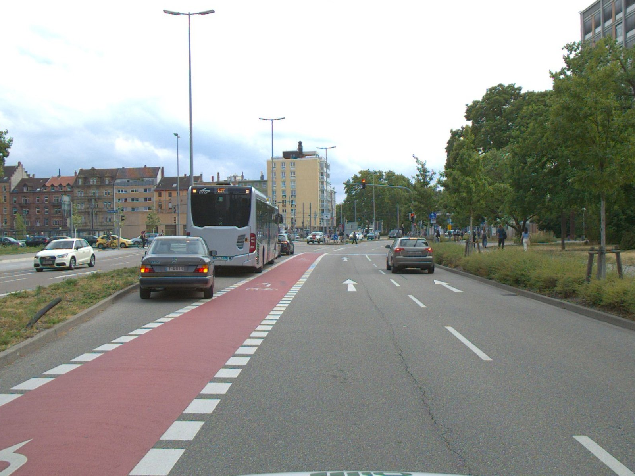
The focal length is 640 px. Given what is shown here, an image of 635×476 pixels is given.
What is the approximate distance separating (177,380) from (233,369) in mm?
844

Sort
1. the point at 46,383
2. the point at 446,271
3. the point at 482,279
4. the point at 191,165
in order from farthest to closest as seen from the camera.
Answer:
the point at 191,165
the point at 446,271
the point at 482,279
the point at 46,383

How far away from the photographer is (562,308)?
13.6 m

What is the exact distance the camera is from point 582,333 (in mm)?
10017

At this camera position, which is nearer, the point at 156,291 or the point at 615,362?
the point at 615,362

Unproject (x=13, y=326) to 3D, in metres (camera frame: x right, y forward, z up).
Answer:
(-4.42, 9.39, -1.22)

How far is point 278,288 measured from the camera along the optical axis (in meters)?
18.3

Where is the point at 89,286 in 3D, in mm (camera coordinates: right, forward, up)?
(-6017, 17036, -1228)

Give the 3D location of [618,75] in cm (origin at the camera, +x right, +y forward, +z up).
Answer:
(649, 1371, 333)

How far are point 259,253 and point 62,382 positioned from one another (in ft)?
58.5

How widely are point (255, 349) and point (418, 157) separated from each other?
35.5m

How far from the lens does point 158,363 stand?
767 cm

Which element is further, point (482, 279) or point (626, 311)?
point (482, 279)

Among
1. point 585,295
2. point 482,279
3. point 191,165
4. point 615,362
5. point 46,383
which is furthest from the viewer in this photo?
point 191,165

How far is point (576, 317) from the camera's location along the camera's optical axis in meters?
12.0

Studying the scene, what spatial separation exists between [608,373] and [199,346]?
16.8 feet

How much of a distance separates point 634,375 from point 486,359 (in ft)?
5.50

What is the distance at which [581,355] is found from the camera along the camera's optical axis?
8246 mm

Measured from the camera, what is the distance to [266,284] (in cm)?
1998

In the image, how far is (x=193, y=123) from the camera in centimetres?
3317

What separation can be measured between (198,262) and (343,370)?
25.1 feet

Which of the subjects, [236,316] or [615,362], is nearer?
[615,362]

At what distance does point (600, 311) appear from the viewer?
1207cm
